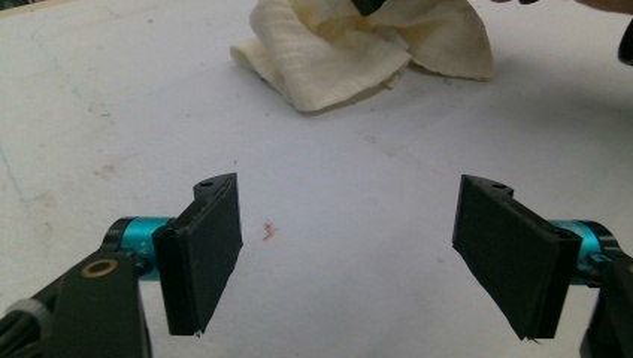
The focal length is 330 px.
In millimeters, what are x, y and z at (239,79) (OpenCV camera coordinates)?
(-61, -78, 255)

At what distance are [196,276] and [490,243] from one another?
74 millimetres

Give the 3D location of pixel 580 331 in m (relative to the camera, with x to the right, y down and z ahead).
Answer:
(0.116, 0.068, 0.142)

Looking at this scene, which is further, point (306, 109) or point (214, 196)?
point (306, 109)

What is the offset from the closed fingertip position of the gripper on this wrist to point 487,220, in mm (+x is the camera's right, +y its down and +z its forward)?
(37, 4, -26)

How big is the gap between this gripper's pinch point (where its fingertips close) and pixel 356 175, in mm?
84

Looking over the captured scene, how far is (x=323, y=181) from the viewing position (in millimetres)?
192

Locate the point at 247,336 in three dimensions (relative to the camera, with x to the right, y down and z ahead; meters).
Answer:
(-0.030, 0.067, 0.137)

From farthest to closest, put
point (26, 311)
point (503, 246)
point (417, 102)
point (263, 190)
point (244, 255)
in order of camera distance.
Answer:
point (417, 102), point (263, 190), point (244, 255), point (503, 246), point (26, 311)

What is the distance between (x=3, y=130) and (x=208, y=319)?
0.768ft

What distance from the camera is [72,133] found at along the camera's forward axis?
0.694ft

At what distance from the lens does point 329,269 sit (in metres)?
0.157

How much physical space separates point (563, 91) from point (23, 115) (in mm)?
402

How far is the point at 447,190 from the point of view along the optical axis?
0.190 m

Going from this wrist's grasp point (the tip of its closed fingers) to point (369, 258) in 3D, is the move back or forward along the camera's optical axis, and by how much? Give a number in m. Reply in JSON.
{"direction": "forward", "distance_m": 0.048}

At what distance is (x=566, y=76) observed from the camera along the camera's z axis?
27.2 cm

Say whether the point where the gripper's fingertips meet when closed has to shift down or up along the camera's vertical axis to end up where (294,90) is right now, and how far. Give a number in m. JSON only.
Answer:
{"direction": "up", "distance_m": 0.068}

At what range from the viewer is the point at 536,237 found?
70mm

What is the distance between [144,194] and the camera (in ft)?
0.597

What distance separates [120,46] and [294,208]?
0.233m

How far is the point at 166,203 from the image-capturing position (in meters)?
0.178

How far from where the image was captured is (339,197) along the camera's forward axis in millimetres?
184

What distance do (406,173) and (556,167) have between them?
0.322 feet

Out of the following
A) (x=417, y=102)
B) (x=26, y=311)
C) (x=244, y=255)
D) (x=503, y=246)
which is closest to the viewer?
(x=26, y=311)

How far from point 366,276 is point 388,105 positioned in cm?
13.5

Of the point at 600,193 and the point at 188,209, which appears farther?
the point at 600,193

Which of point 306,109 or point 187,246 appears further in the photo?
point 306,109
